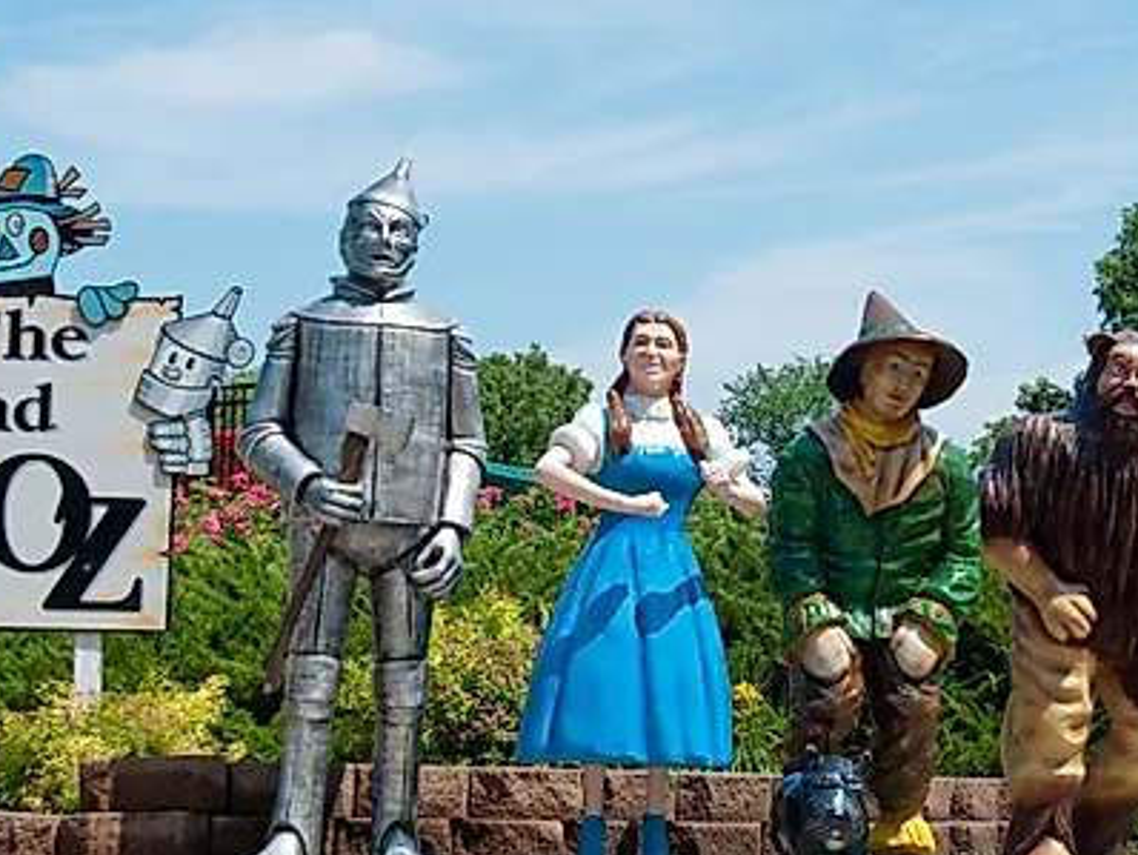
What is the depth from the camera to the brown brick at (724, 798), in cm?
928.9
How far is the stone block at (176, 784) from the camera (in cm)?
849.2
